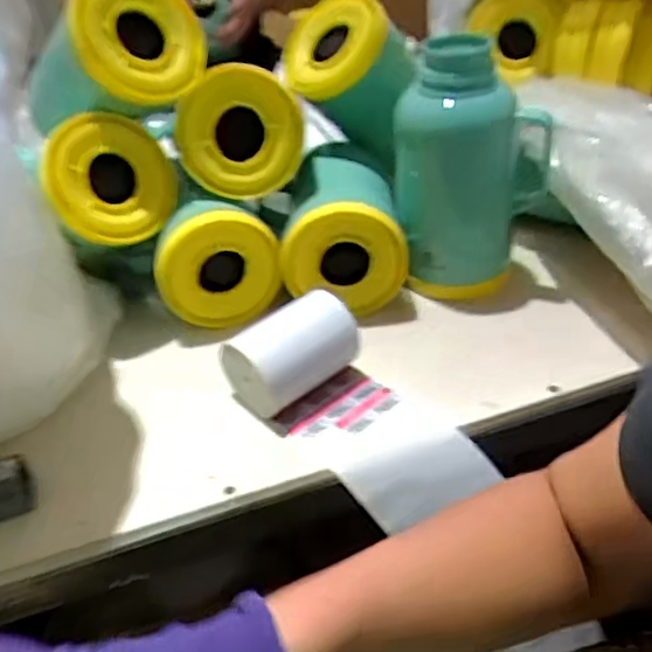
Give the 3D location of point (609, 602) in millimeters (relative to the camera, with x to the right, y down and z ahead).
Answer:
(167, 162, 387)

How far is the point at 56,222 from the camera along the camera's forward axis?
0.619m

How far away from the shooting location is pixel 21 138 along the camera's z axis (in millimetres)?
916

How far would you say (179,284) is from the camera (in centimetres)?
68.5

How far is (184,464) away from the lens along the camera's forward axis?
586mm

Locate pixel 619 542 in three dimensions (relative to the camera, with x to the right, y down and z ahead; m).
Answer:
(0.162, 0.120, 0.363)

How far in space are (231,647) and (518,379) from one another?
430 millimetres

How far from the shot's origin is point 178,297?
693mm

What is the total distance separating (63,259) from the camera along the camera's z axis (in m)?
0.635

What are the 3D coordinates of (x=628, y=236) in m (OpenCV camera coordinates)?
(0.283, -0.084, 0.617)

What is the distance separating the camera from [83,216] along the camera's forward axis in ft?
2.114

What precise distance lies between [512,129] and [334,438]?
37.4 cm

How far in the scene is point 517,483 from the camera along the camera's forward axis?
411 mm

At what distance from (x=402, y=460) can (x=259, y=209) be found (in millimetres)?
331

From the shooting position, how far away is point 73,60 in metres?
0.646

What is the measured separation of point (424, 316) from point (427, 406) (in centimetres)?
13.3

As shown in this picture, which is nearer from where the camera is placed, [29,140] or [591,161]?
[591,161]

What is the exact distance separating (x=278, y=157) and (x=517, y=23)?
1.812 ft

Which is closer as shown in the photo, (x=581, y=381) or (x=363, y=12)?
(x=581, y=381)

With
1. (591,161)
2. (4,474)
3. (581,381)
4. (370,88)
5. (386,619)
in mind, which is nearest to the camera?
(386,619)

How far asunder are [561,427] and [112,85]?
0.555 meters

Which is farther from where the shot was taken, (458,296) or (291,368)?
(458,296)

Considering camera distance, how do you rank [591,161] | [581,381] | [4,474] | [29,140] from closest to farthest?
1. [4,474]
2. [581,381]
3. [591,161]
4. [29,140]
